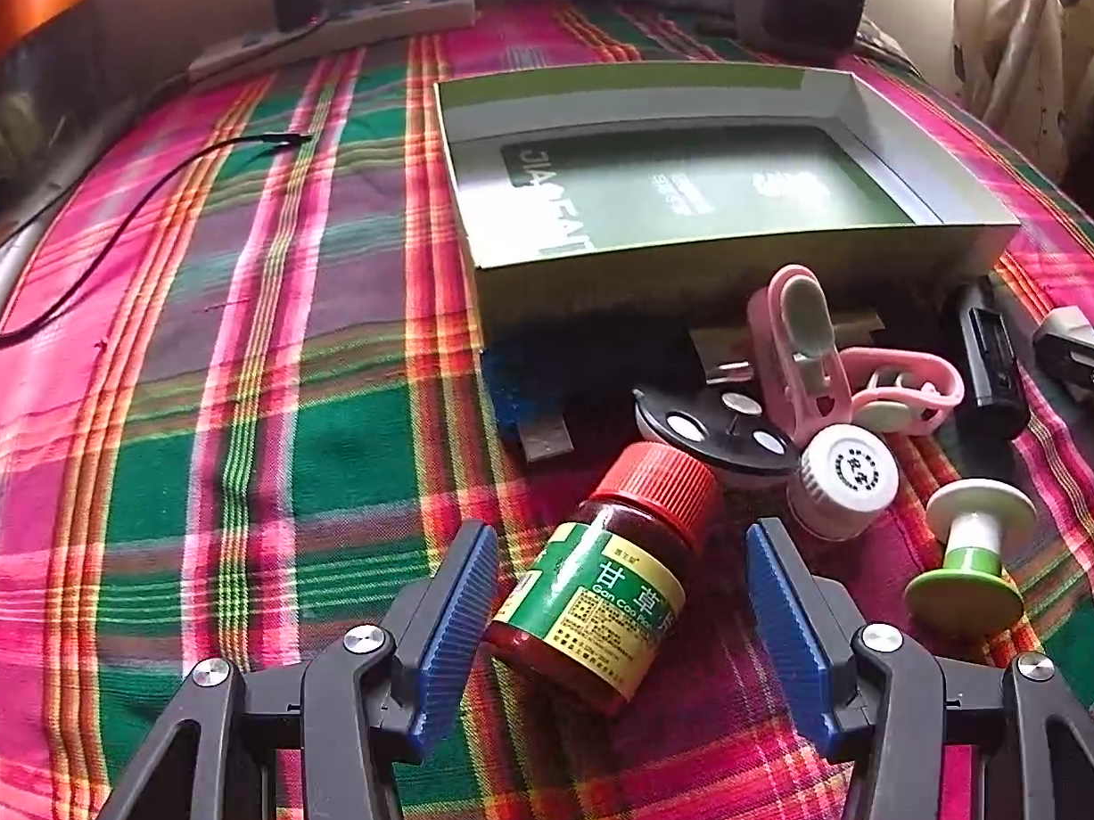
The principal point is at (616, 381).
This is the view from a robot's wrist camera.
With the camera at the origin and axes x right, y down, z forward, what are the coordinates of the white power strip in m?
(-0.215, -0.295, 0.337)
Provide the 3D position vector of the small red-capped brown bottle in the camera's frame, axes x right, y down, z forward, in m.
(-0.006, 0.041, 0.092)
